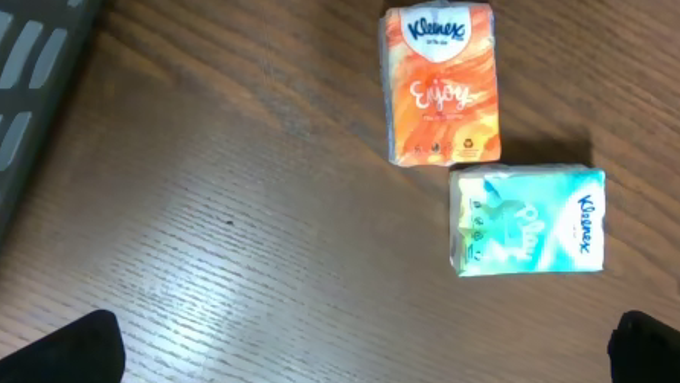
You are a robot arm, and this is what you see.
What depth would a depth sensor at the camera report for point (180, 209)? Report lengths in inches. Format: JSON
Answer: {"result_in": 10.2}
Point (319, 86) closer than 4.1 inches to the lens? Format: JSON
Answer: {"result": false}
What distance is point (564, 12) from the camera at? Report lengths in inches. Format: JSON
Answer: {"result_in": 9.9}
Estimate the camera's range to point (676, 80). Report lengths in inches. Format: JSON
Answer: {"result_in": 10.2}
Straight-line distance, point (180, 209) to point (564, 12)? Report lengths in inches. Format: JSON
Answer: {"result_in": 8.9}
If I'm looking through this camera, how far away is point (180, 119)? Report lengths in inches. Format: JSON
Answer: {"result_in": 9.9}
Range to point (203, 115)? Report lengths in inches. Format: JSON
Answer: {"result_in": 10.0}
Distance between point (203, 115) and point (180, 119) please
Report lengths in inches. Format: JSON
Answer: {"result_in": 0.5}
